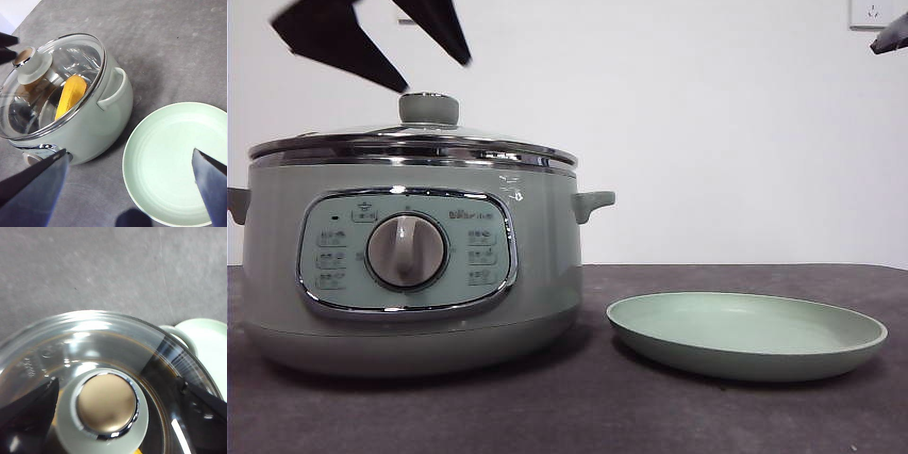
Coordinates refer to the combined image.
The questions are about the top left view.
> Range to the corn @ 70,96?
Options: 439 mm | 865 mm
439 mm
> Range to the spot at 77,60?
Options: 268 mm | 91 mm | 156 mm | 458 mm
458 mm
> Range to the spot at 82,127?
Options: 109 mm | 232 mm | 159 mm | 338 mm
338 mm
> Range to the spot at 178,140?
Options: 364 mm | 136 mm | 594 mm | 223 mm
364 mm
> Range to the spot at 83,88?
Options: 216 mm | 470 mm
470 mm
